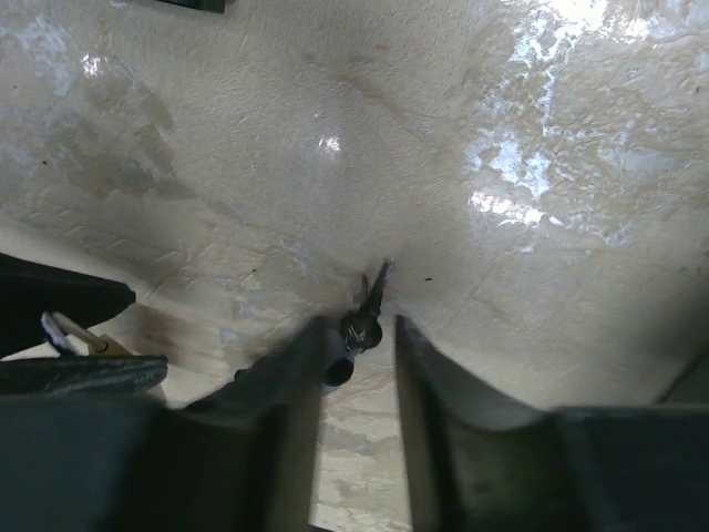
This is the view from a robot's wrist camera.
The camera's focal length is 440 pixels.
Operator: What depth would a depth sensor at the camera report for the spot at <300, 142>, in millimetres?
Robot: The camera is 136 millimetres from the spot at <300, 142>.
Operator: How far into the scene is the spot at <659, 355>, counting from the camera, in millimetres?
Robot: About 161 millimetres from the camera.
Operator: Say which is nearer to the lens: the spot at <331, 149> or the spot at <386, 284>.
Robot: The spot at <331, 149>, I think.
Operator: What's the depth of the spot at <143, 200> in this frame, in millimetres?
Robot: Close to 154 millimetres.
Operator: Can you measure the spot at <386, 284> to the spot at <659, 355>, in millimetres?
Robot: About 106 millimetres.
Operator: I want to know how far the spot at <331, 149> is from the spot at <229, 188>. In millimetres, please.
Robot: Straight line: 39 millimetres.
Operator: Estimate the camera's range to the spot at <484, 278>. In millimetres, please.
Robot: Its depth is about 153 millimetres.
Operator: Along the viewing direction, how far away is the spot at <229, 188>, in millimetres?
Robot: 148 millimetres.
